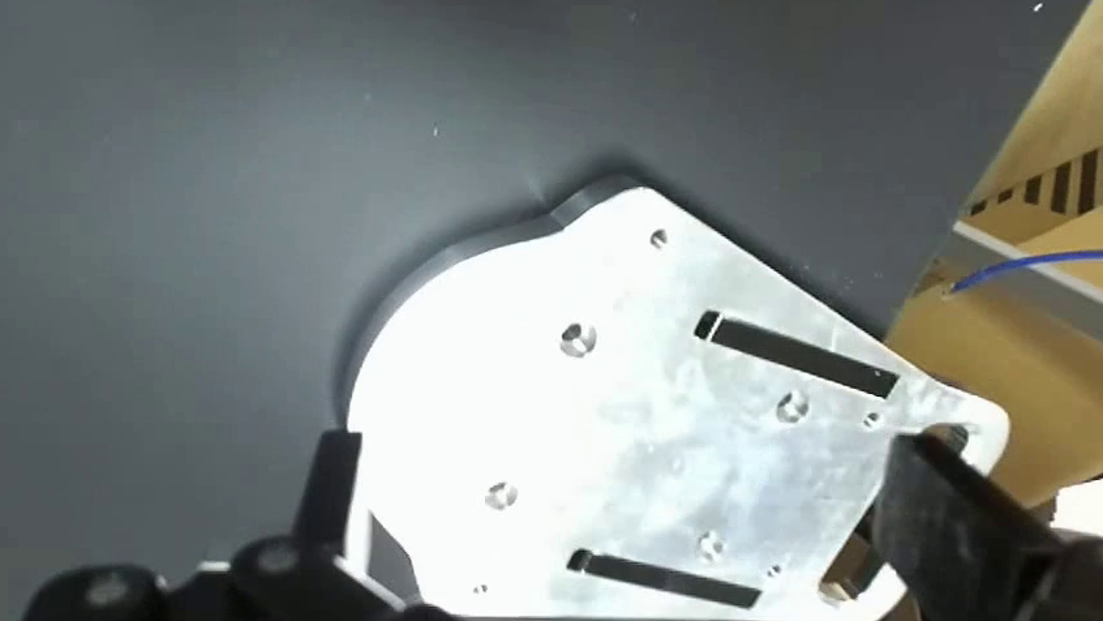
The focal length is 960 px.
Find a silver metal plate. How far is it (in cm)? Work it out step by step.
Position in the image: (576, 432)
Endpoints: (547, 616), (766, 267)
Apparent size = sqrt((766 - 547)^2 + (616 - 267)^2) = 412 px
Physical size ≈ 17.0 cm
Distance = focal length * physical size / apparent size = 960 * 17.0 / 412 = 39.6 cm
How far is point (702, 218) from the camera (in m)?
0.358
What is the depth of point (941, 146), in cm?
36.6
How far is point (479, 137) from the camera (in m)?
0.327
